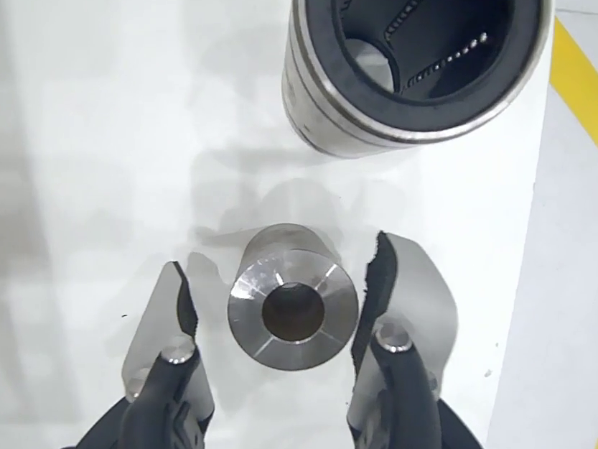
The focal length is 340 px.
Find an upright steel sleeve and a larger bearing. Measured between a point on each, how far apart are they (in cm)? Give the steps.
Upright steel sleeve: pixel (293, 315), depth ≈ 9.8 cm
Larger bearing: pixel (416, 26), depth ≈ 9.3 cm
Offset across the image ≈ 8.9 cm
Depth offset = 9.8 − 9.3 = 0.5 cm
Distance = √(offset across the image² + depth offset²) = √(8.9² + 0.5²) = 8.9 cm
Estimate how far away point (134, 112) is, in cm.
12.6
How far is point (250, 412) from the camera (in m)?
0.162
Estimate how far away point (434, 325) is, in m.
0.090
